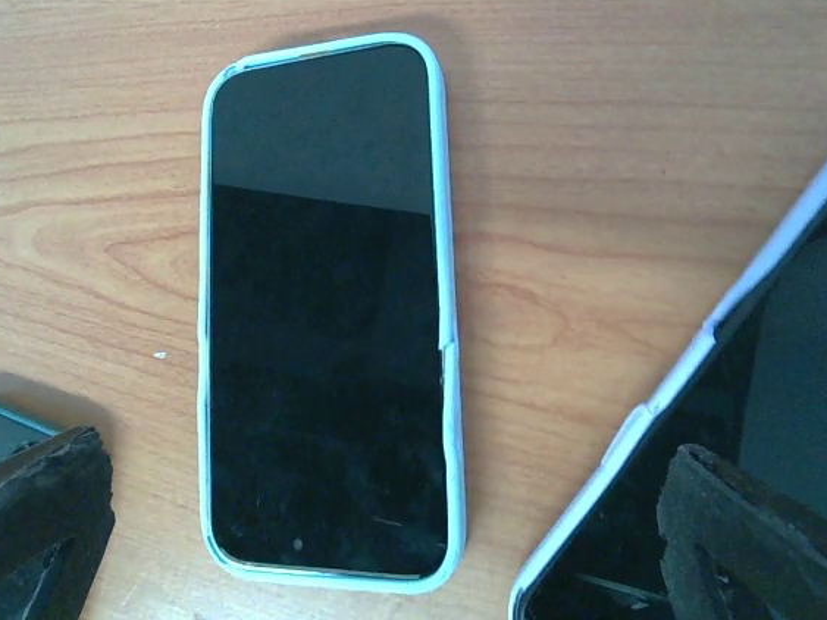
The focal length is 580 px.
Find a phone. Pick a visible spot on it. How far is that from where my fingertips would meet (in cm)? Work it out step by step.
Where the fingertips would meet: at (391, 460), depth ≈ 9.6 cm
Phone: at (329, 388), depth ≈ 15.6 cm
Ahead = object depth - fingertip depth = 15.6 - 9.6 = 6.0 cm
Right of the fingertips ≈ -1.6 cm
Down from the fingertips ≈ 0.1 cm
Total distance = √(ahead² + right² + down²) = √(6.0² + (-1.6)² + 0.1²) = 6.2 cm
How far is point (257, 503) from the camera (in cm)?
15.9
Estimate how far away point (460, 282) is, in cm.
16.0
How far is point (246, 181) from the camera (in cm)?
17.3
